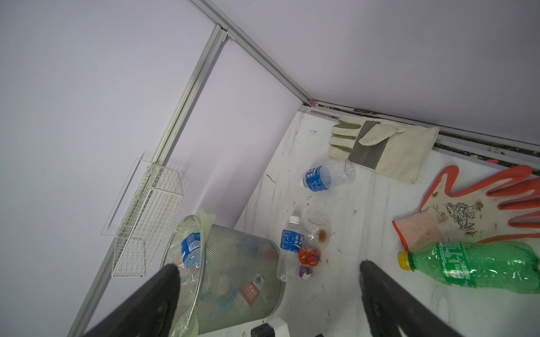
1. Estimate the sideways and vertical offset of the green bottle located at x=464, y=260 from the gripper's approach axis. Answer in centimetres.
To center the green bottle located at x=464, y=260 on the tool axis, the gripper moves 29 centimetres to the right and 16 centimetres down.
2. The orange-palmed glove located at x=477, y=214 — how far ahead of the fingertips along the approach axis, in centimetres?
About 18 centimetres.
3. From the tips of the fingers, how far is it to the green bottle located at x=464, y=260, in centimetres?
I estimate 36 centimetres.
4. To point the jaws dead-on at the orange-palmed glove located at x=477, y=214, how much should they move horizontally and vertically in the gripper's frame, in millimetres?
Shift 350 millimetres to the right and 125 millimetres down.
